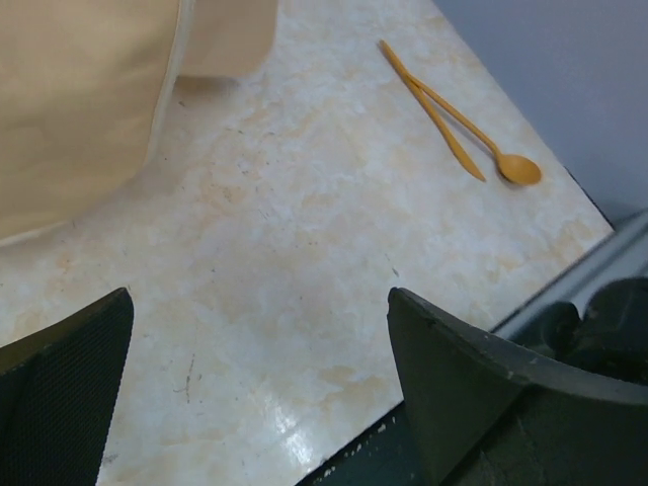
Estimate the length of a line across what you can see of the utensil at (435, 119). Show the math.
Real size ≈ 18.7 cm
Edges: (380, 43), (479, 179)
Apparent size = √((479 − 380)² + (179 − 43)²) = 168 px
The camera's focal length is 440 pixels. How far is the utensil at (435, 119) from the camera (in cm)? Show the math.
Depth = focal length × real size ÷ apparent size = 440 × 18.7 ÷ 168 = 49.0 cm
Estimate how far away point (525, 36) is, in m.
0.531
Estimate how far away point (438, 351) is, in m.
0.105
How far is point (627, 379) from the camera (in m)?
0.242
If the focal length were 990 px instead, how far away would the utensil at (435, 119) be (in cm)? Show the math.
Depth = focal length × real size ÷ apparent size = 990 × 18.7 ÷ 168 = 110.2 cm
